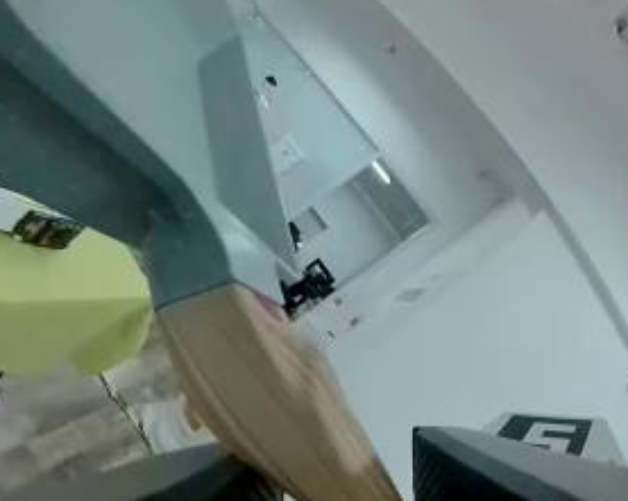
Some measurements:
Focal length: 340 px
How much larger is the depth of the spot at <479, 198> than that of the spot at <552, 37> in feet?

6.1

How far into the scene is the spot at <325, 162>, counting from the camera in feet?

11.8

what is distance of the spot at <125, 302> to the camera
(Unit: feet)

2.4

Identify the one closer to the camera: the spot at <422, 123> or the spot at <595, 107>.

spot at <595, 107>

